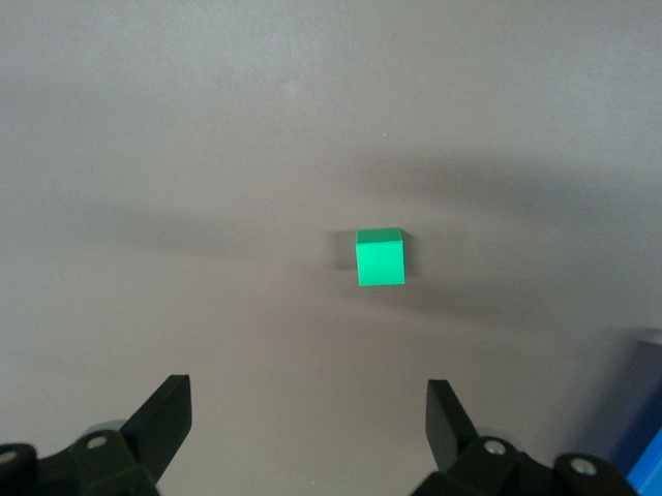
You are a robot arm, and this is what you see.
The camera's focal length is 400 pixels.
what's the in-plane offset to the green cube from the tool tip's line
Right: 1.7 inches / up: 2.2 inches.
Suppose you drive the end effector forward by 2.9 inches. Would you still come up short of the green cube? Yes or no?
Yes.
